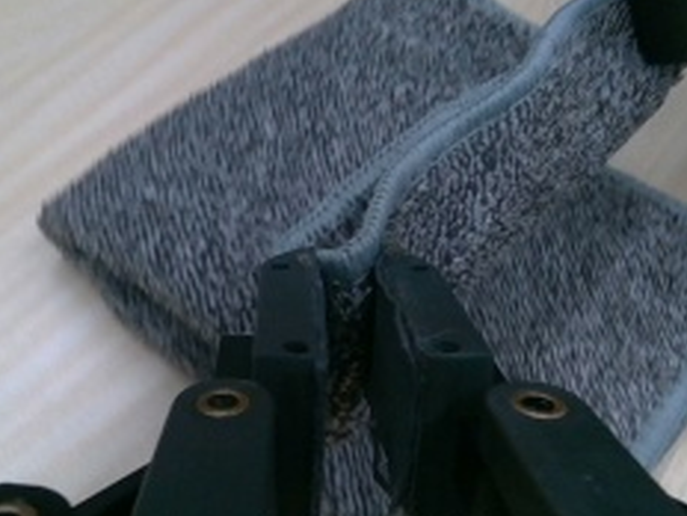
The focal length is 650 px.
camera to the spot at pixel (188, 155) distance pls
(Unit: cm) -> 16.0
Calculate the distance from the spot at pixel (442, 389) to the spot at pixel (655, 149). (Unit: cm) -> 19.0
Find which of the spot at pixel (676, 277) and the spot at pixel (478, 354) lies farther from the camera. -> spot at pixel (676, 277)
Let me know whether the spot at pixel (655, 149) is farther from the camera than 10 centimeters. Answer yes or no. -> Yes.
